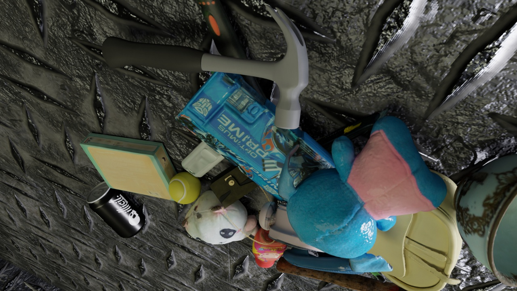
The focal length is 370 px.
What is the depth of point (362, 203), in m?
0.422
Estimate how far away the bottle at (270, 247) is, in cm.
81.1
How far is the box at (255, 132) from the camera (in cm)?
55.1
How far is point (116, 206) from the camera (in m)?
0.903
